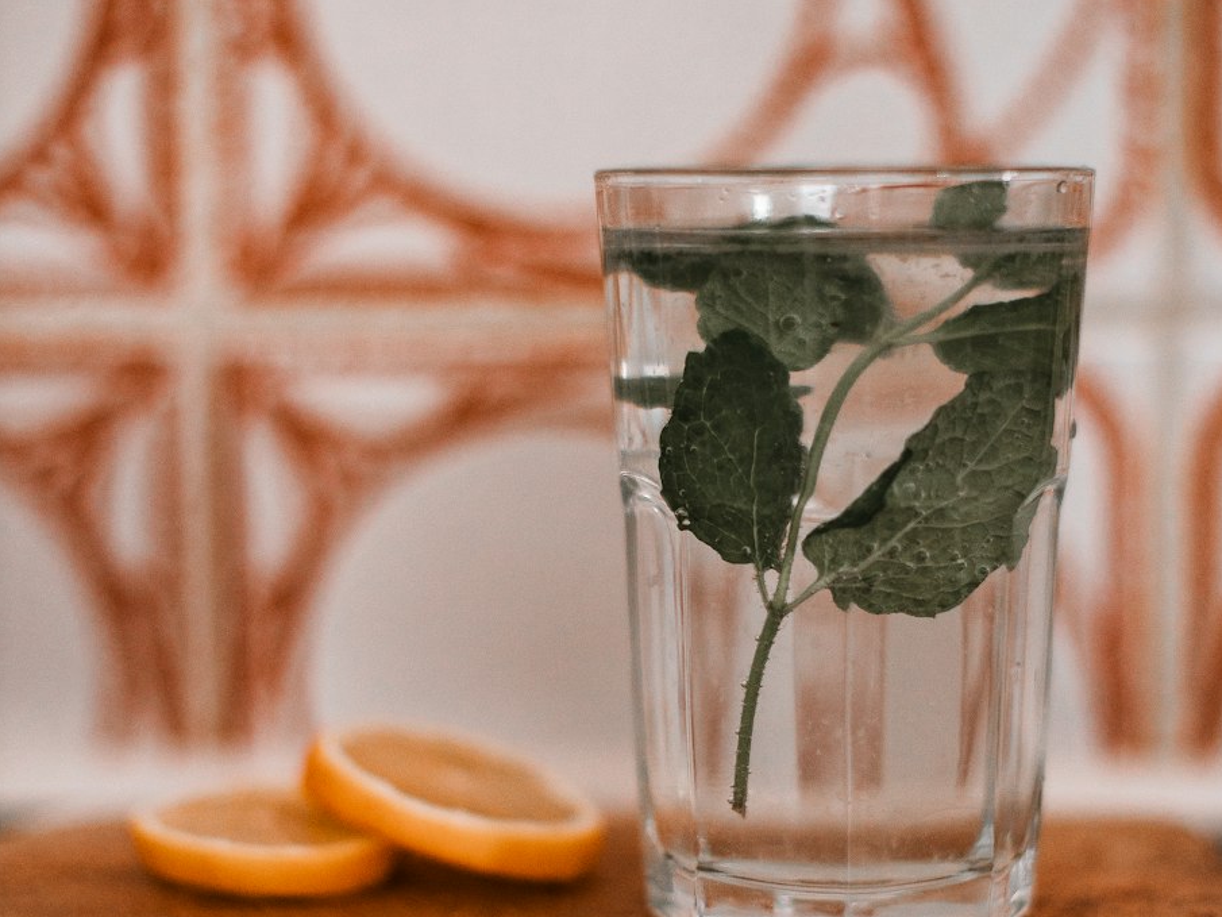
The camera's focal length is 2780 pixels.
1. Along its longest axis, how long is the plant stem at column 797, row 515? Use a full sentence.
The actual length of the plant stem at column 797, row 515 is close to 9.5 cm.
2. What's the distance from my viewpoint to the glass rim? Use a full sentence.
The distance from the camera to the glass rim comes out to 43.1 cm.
3. Longest side of the glass rim — how long? Use a full sentence.
At full length, the glass rim measures close to 7.7 cm.
4. How far does the lemon slice at column 455, row 800 lie from the point of view of this shot? Use a full sentence.
The distance between the lens and the lemon slice at column 455, row 800 is 49.3 cm.
5. Could you estimate how far the plant stem at column 797, row 515 is from the camera? Use a full sentence.
The plant stem at column 797, row 515 appears at a camera distance of 44.0 cm.
